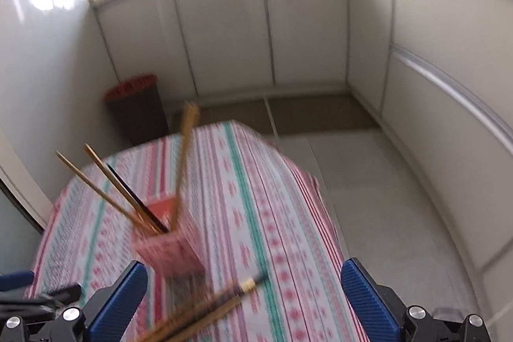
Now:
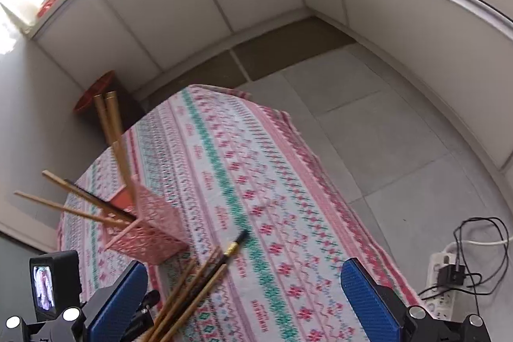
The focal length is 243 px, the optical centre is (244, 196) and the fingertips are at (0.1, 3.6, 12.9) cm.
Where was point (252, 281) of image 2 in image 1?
[262, 318]
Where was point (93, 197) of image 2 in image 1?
[130, 195]
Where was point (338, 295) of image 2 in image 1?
out of view
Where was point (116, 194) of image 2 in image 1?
[157, 201]
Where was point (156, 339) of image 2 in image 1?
out of view
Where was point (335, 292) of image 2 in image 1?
out of view
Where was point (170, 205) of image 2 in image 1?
[197, 228]
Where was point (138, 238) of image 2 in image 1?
[166, 251]
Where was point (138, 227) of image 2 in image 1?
[172, 240]
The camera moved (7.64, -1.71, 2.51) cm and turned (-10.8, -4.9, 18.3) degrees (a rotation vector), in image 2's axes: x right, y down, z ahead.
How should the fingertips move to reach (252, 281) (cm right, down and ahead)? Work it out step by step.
Same point in image 1: (262, 318)
Lens distortion: too large to triangulate
Depth by eye: about 27.2 cm
Right of the camera: about 0.9 cm
Down from the camera: about 9.9 cm
Offset = (right, down, depth) - fingertips = (0.9, 9.9, 27.2) - (0.1, 3.6, 12.9) = (0.8, 6.3, 14.3) cm
Between the fingers? no
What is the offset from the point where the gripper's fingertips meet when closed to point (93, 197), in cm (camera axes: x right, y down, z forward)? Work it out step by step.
Same point in image 1: (130, 195)
Lens distortion: too large to triangulate
Depth by eye: about 28.1 cm
Right of the camera: about -20.4 cm
Down from the camera: about 0.1 cm
Offset = (right, down, depth) - fingertips = (-20.4, 0.1, 28.1) - (0.1, 3.6, 12.9) = (-20.5, -3.5, 15.2) cm
Between the fingers? no
